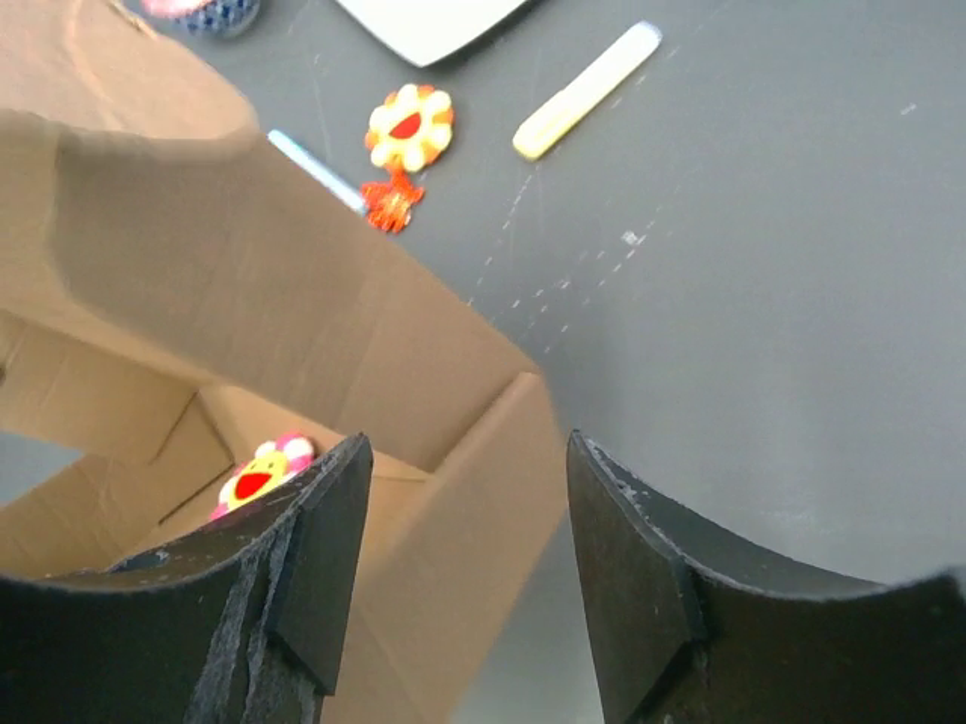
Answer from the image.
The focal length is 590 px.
Q1. Would swinging the camera left bring the cardboard at x=199, y=308 closer to the middle of the image?
[A] yes
[B] no
A1. A

Q2. If the photo were flipped horizontally, which side would the cardboard at x=199, y=308 be on, left or right?
[A] right
[B] left
A2. A

